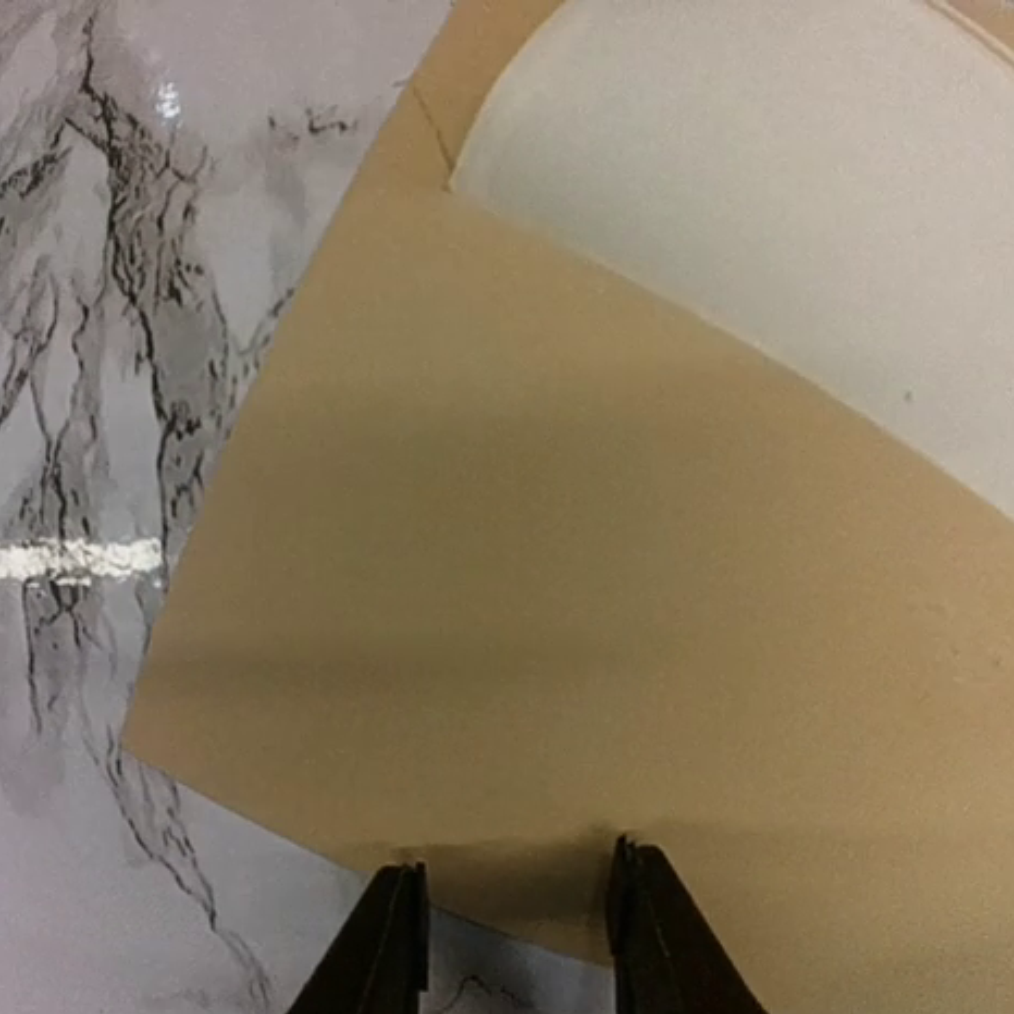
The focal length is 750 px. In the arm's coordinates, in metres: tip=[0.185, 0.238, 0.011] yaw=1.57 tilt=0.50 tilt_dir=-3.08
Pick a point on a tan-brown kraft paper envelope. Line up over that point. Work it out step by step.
Tan-brown kraft paper envelope: pixel (545, 577)
Spot straight below the gripper: (509, 891)
Gap right in the picture ≈ 0.005 m
Gap up in the picture ≈ 0.044 m
Picture right, in the arm's axes = (cos(yaw), sin(yaw)) = (cos(1.57), sin(1.57)) = (0.001, 1.000)
Picture up, in the arm's axes = (-sin(yaw), cos(yaw)) = (-1.000, 0.001)
Move = gap right · picture right + gap up · picture up = 0.005 · (0.001, 1.000) + 0.044 · (-1.000, 0.001) = (-0.044, 0.005) m
Target = tip + move = (0.185, 0.238) + (-0.044, 0.005) = (0.141, 0.243) m
Length of the move = √((-0.044)² + 0.005²) = 0.044 m
Already lined up (within 0.02 m)? 0.044 ≥ 0.02, so no
